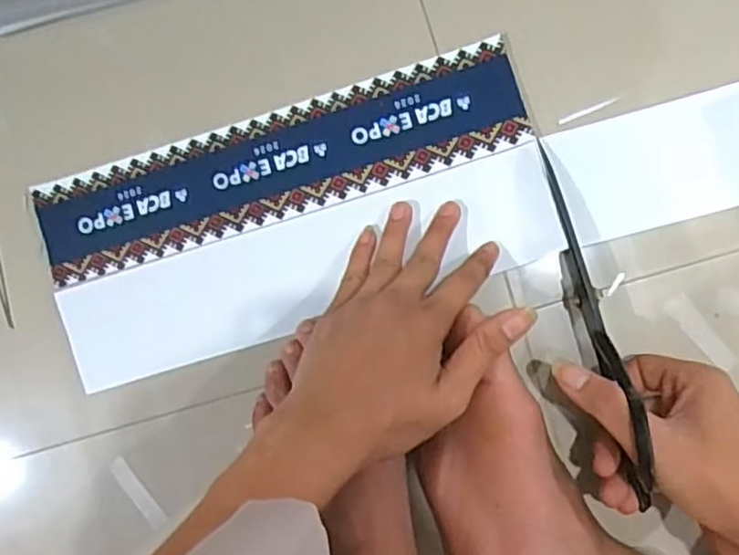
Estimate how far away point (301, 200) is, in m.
0.446
